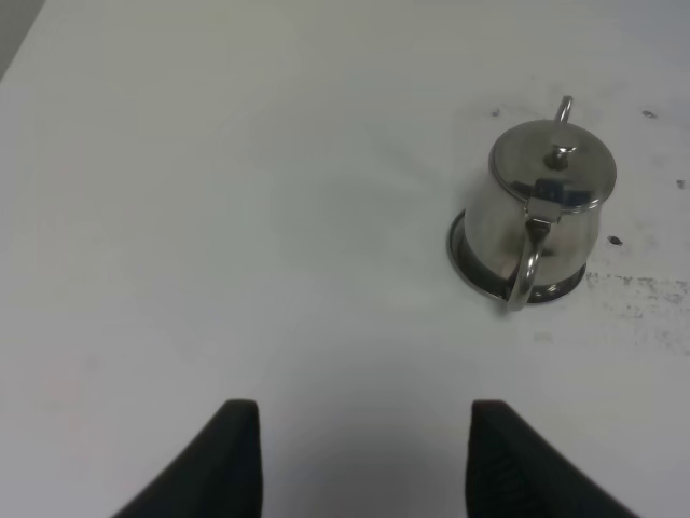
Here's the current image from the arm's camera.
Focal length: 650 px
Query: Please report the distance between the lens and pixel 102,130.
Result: 50.7 cm or so.
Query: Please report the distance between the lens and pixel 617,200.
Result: 47.5 cm or so.
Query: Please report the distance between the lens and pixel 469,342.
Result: 39.8 cm or so.
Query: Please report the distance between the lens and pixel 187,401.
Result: 37.3 cm or so.
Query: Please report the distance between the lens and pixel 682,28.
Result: 60.8 cm or so.
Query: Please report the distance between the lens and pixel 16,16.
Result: 59.4 cm or so.
